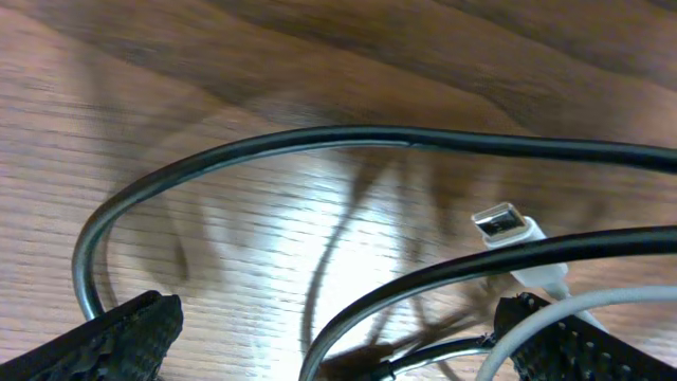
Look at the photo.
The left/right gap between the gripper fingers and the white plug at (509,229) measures 4 cm to the right.
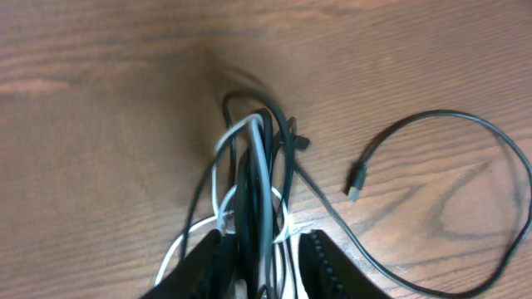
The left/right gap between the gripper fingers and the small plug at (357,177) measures 8 cm to the right.
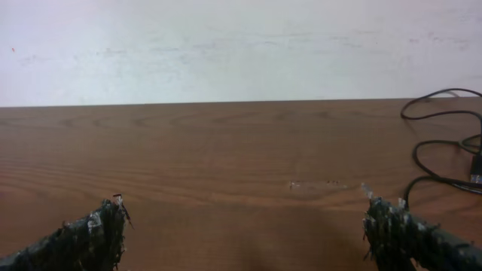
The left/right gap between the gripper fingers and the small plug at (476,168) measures 34 cm to the right.
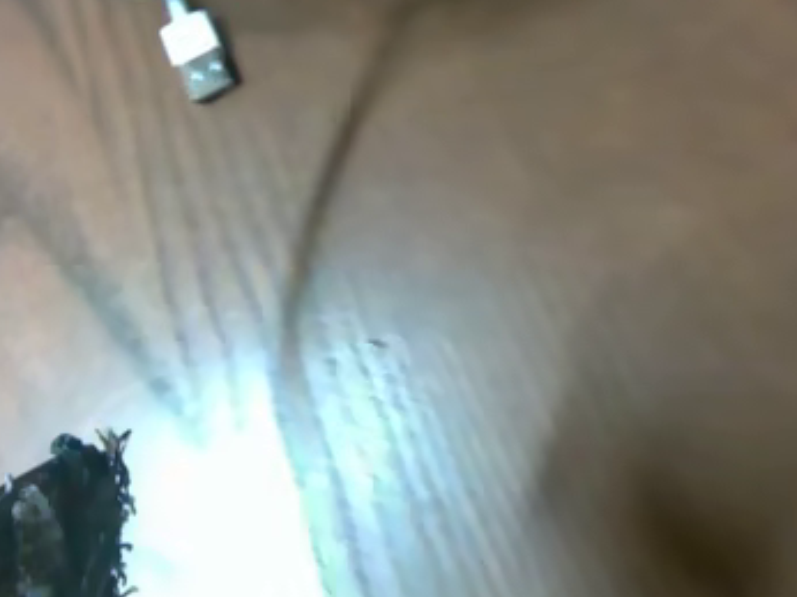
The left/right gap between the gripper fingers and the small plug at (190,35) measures 8 cm to the left.
